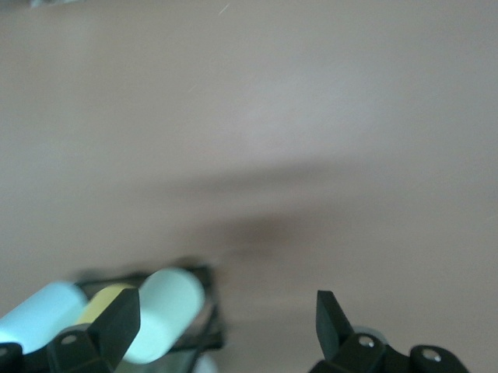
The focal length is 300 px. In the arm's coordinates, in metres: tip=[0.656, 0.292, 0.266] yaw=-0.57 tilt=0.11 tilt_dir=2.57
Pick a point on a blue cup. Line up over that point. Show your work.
Blue cup: pixel (42, 310)
Spot straight below the gripper: (261, 207)
Error right in the picture ≈ -0.256 m
Error up in the picture ≈ -0.105 m
Picture right, in the arm's axes = (cos(yaw), sin(yaw)) = (cos(-0.57), sin(-0.57)) = (0.842, -0.540)
Picture up, in the arm's axes = (-sin(yaw), cos(yaw)) = (0.540, 0.842)
Move = error right × picture right + error up × picture up = -0.256 × (0.842, -0.540) + (-0.105) × (0.540, 0.842) = (-0.272, 0.050) m
New position = tip + move = (0.656, 0.292) + (-0.272, 0.050) = (0.384, 0.342) m
Length of the move = √((-0.272)² + 0.050²) = 0.277 m
Lined up to begin with (within 0.02 m)? 0.277 ≥ 0.02, so no
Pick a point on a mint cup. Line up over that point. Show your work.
Mint cup: pixel (167, 310)
Spot straight below the gripper: (261, 207)
Error right in the picture ≈ -0.092 m
Error up in the picture ≈ -0.086 m
Picture right, in the arm's axes = (cos(yaw), sin(yaw)) = (cos(-0.57), sin(-0.57)) = (0.842, -0.540)
Picture up, in the arm's axes = (-sin(yaw), cos(yaw)) = (0.540, 0.842)
Move = error right × picture right + error up × picture up = -0.092 × (0.842, -0.540) + (-0.086) × (0.540, 0.842) = (-0.124, -0.023) m
New position = tip + move = (0.656, 0.292) + (-0.124, -0.023) = (0.532, 0.269) m
Length of the move = √((-0.124)² + (-0.023)²) = 0.126 m
Lined up to begin with (within 0.02 m)? 0.126 ≥ 0.02, so no
